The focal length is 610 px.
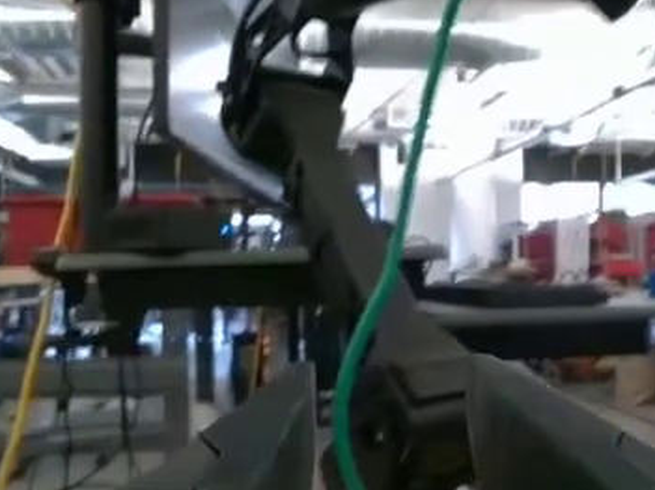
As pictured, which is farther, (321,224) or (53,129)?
(53,129)

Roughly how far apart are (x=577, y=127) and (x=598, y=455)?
5.519 meters

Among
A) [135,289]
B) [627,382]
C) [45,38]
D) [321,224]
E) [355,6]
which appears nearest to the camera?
[355,6]

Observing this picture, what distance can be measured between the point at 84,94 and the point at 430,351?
621 mm

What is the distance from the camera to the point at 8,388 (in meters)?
1.759

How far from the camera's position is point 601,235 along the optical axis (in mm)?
4972

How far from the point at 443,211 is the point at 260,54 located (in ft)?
15.662

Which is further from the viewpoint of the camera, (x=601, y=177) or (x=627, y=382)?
(x=601, y=177)

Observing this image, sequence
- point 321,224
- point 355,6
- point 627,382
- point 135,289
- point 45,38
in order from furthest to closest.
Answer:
point 45,38 > point 627,382 > point 135,289 > point 321,224 > point 355,6

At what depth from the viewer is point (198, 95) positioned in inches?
27.46

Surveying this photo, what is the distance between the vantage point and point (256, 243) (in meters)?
0.756

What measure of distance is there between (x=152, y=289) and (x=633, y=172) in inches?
203.85

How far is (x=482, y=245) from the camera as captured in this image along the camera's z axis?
5049 mm

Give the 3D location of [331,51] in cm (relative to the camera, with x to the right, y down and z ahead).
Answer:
(0.3, -14.4, 46.0)

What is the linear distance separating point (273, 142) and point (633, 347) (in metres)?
0.557

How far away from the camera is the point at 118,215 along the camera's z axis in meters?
0.713

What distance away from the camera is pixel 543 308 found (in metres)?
0.722

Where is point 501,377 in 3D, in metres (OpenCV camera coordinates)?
(0.027, 0.021, 0.092)

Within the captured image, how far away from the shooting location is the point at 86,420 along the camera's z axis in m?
1.947

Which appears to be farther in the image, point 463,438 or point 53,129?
point 53,129

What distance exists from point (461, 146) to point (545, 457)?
5288 mm

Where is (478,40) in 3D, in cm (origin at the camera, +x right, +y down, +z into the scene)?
(117.0, -158.1, 473.5)

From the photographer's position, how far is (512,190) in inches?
200.50
